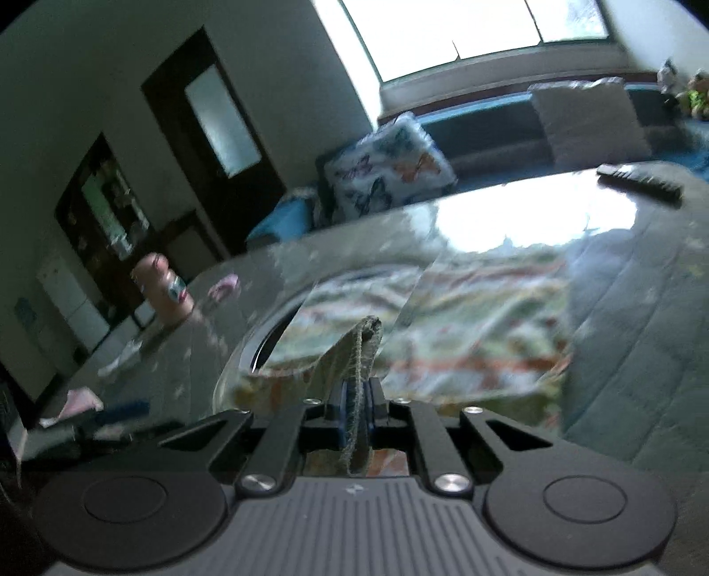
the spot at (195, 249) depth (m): 2.83
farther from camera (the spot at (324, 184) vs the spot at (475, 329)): spot at (324, 184)
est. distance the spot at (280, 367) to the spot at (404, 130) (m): 1.59
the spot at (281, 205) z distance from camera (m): 1.80
